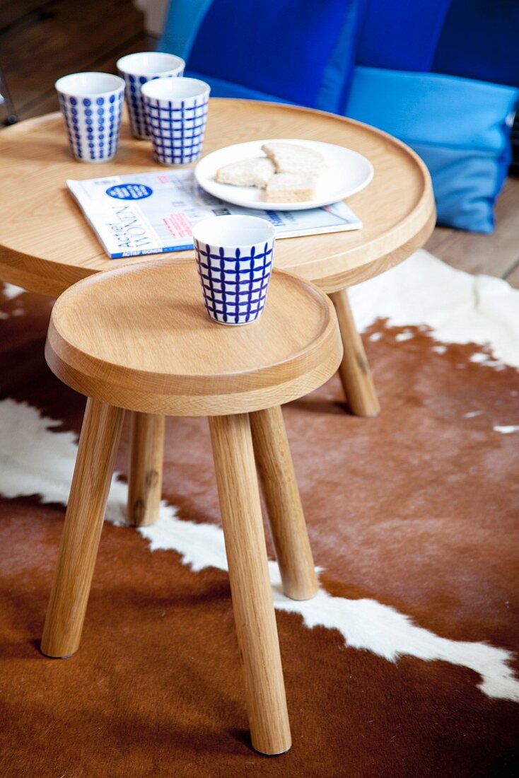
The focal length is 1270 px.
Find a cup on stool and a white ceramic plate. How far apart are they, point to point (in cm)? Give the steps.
Cup on stool: pixel (234, 266), depth ≈ 117.1 cm
White ceramic plate: pixel (327, 184), depth ≈ 150.1 cm
Difference in the image plane ≈ 16.5 cm
Depth difference = 150.1 - 117.1 = 33.0 cm
Distance = √(difference in the image plane² + depth difference²) = √(16.5² + 33.0²) = 36.9 cm
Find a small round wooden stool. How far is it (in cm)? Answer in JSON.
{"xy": [240, 404], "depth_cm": 115.9}
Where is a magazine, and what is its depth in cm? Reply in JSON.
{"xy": [177, 211], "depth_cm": 144.8}
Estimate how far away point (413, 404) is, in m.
1.82
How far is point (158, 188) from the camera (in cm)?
150.0
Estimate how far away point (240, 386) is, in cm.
115.5
